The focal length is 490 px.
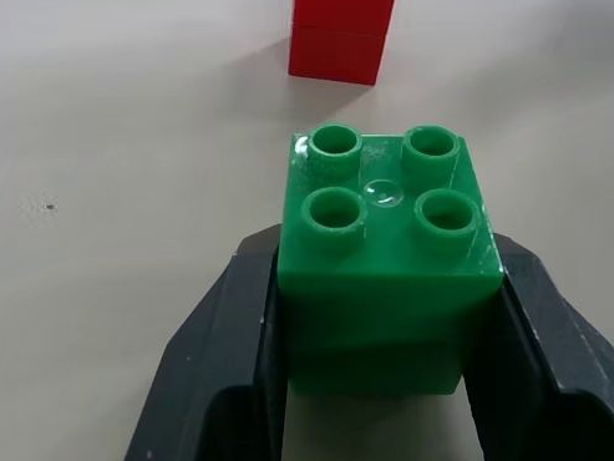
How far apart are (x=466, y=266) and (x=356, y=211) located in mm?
18

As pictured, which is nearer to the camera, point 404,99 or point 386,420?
point 386,420

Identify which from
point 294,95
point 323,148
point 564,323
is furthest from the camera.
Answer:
point 294,95

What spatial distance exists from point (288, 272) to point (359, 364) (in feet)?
0.083

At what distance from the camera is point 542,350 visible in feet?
0.197

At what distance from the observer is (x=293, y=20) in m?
0.173

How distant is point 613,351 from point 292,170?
5.5 cm

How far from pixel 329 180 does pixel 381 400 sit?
0.138 ft

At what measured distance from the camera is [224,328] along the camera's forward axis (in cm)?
6.5

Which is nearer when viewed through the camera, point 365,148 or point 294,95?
point 365,148

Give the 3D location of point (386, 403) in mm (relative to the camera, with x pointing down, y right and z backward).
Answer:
(32, 15, -91)

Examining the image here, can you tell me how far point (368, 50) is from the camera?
6.97 inches

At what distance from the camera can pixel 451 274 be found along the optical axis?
0.067 m

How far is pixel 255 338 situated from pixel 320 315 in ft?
0.051

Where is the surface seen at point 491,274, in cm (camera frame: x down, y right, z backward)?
(0.6, 2.6, -6.8)

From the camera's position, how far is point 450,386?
0.297ft

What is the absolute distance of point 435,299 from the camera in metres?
0.071

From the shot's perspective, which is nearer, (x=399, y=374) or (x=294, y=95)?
(x=399, y=374)

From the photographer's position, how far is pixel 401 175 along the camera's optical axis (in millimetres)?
83

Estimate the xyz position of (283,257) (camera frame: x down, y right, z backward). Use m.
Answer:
(0.004, -0.003, -0.071)

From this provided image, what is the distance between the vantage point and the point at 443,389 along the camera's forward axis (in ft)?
0.298

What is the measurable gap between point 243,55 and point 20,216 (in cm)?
10.1

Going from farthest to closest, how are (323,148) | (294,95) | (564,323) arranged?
(294,95) → (323,148) → (564,323)
